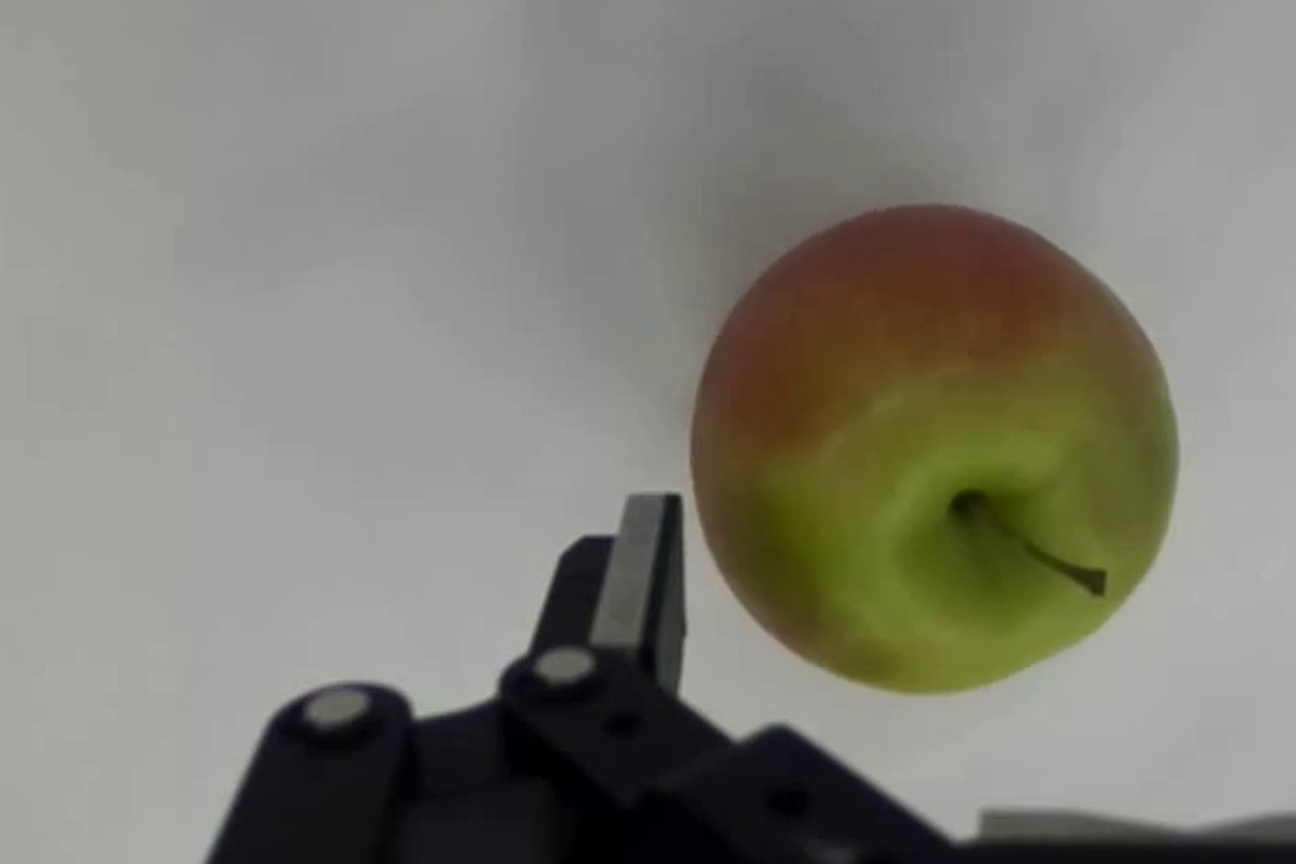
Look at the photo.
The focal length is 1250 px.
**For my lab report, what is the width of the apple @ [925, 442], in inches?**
About 2.5 in.

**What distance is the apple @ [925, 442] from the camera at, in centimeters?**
It's about 14.7 cm away.

